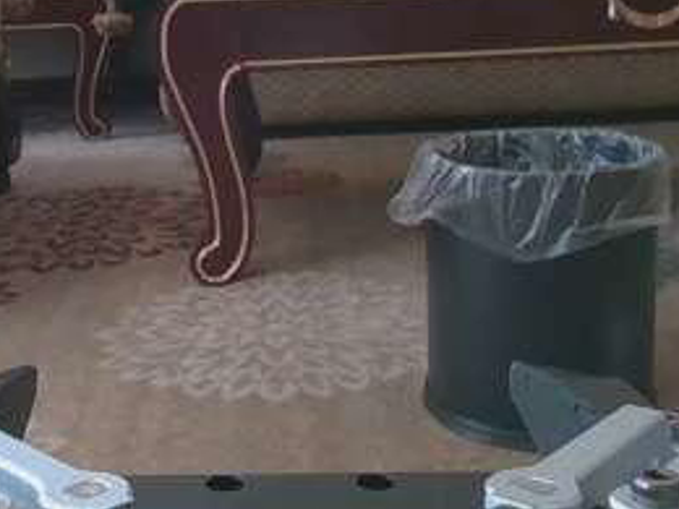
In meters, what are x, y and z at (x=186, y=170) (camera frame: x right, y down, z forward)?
(-0.337, -0.184, 2.246)

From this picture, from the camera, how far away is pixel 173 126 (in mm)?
2718

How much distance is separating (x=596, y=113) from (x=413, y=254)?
3.868ft

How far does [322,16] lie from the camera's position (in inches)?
54.25

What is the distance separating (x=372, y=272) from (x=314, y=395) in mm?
433

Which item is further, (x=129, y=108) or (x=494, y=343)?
(x=129, y=108)

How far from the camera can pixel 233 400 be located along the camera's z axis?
3.584ft

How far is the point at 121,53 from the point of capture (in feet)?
9.098

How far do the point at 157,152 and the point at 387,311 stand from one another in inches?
50.10

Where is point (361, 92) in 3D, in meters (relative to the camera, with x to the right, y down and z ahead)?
(0.052, -0.397, 2.517)

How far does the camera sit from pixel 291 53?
138.7 cm

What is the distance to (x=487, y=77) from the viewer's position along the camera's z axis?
96.17 inches

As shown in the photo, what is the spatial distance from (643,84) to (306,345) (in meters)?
1.660

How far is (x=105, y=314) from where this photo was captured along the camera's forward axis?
1.351 m

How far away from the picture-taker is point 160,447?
98.8 centimetres

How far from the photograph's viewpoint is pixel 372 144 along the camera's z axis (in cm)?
247.7

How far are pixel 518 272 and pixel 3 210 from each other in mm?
1286

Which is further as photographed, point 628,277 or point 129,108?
point 129,108

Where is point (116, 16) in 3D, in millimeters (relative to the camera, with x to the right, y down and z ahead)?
(-563, -598, 2518)

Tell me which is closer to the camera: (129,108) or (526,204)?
(526,204)

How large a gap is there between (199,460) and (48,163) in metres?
1.554
